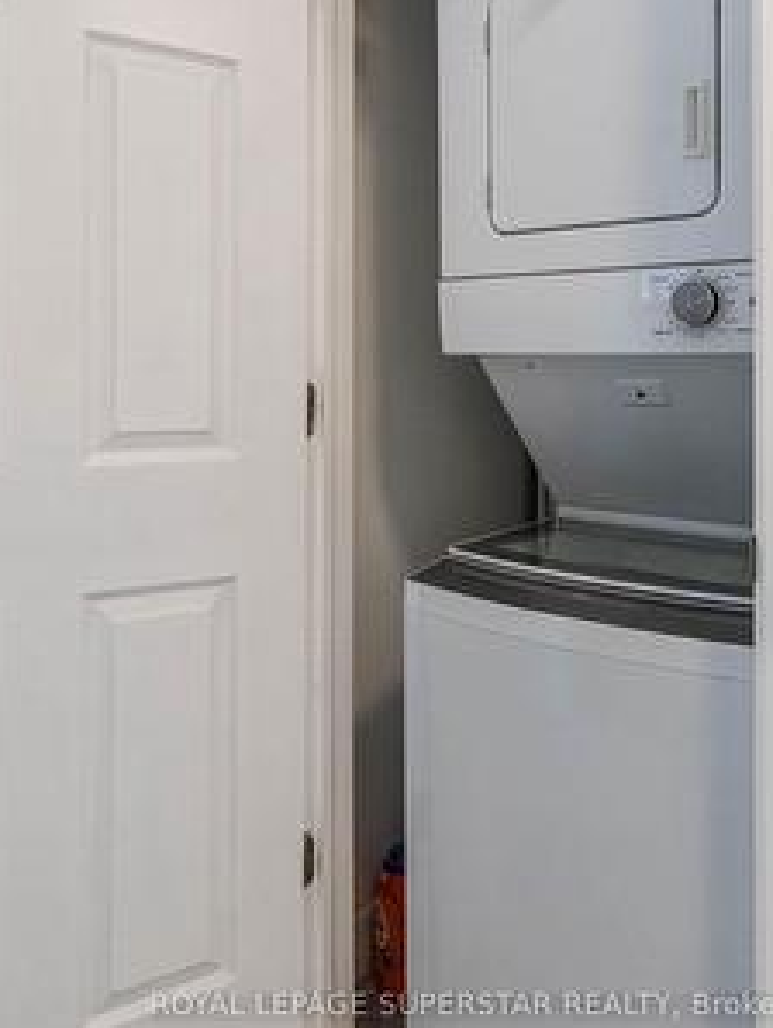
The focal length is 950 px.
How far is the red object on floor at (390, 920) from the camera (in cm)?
186.8
